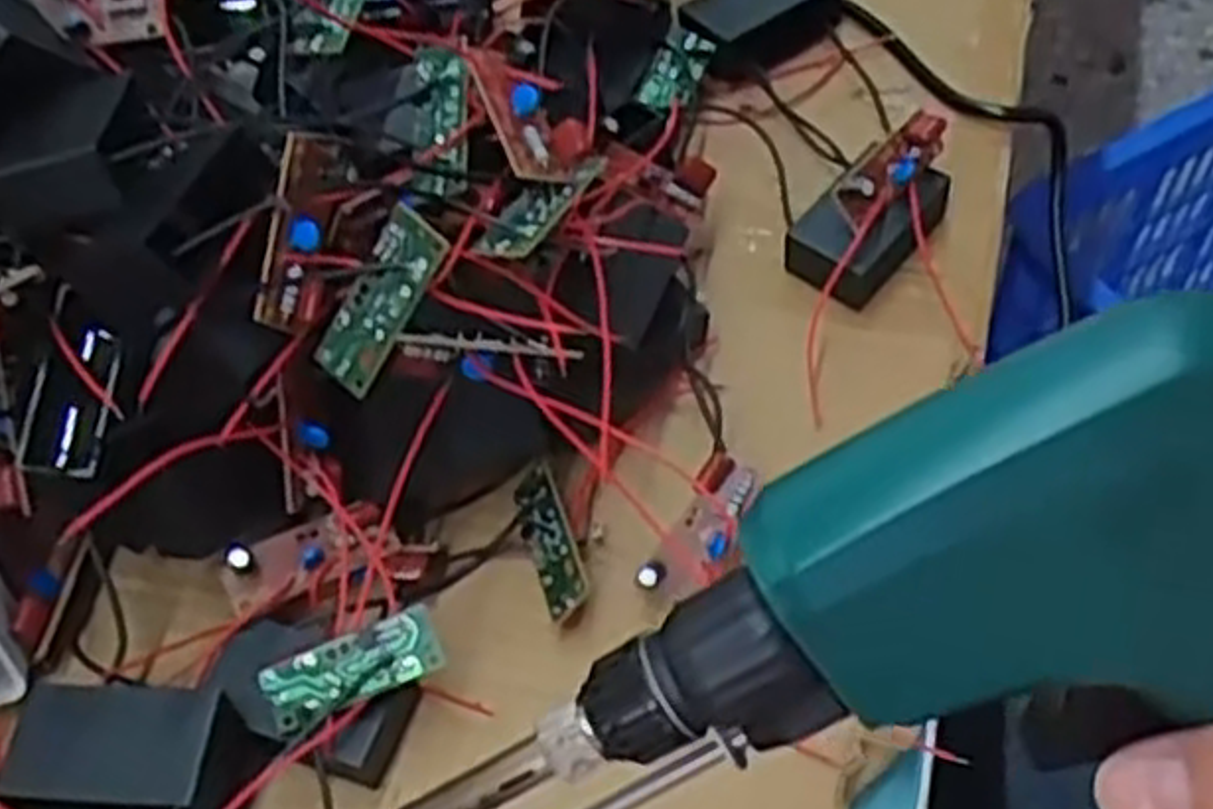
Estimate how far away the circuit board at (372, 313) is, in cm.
32.0
